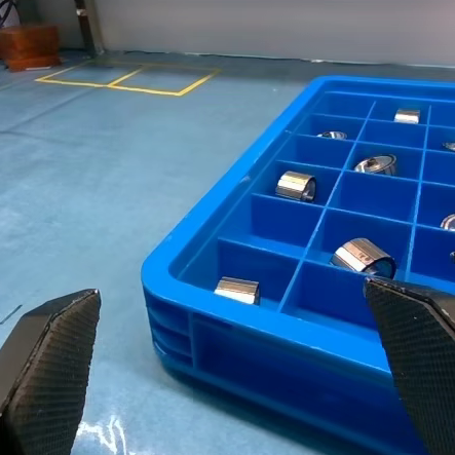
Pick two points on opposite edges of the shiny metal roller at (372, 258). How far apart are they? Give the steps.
Actual size ≈ 3.1 cm
Endpoints: (339, 248), (395, 266)
Size in the image = sqrt((395 - 339)^2 + (266 - 248)^2) = 59 px
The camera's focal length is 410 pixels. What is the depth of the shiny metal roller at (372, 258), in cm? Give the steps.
Distance = focal length * actual size / size in the image = 410 * 3.1 / 59 = 21.5 cm
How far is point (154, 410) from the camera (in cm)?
19.0
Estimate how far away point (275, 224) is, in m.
0.274
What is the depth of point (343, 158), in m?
0.339
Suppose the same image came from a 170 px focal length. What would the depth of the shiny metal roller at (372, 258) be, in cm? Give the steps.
Distance = focal length * actual size / size in the image = 170 * 3.1 / 59 = 8.9 cm
